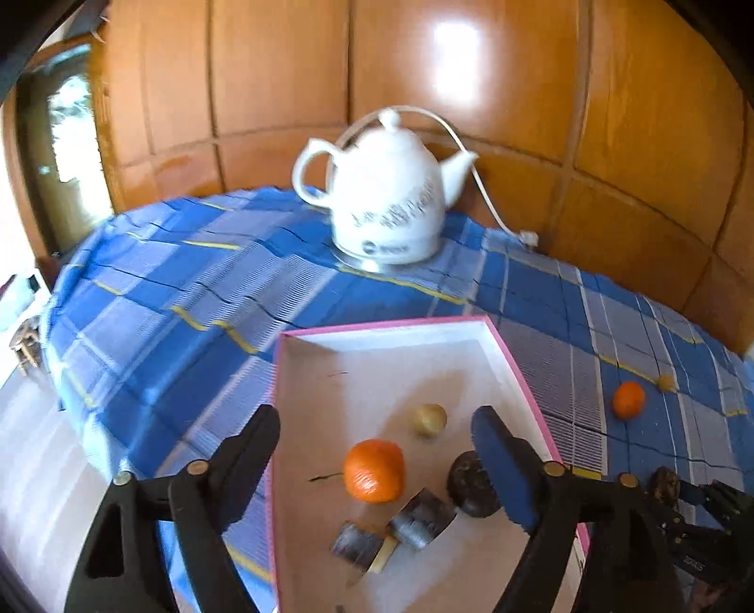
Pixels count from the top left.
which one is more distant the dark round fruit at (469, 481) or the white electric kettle The white electric kettle.
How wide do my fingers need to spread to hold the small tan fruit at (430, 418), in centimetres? ~2.6cm.
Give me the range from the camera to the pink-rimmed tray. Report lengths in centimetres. ~21.4cm.
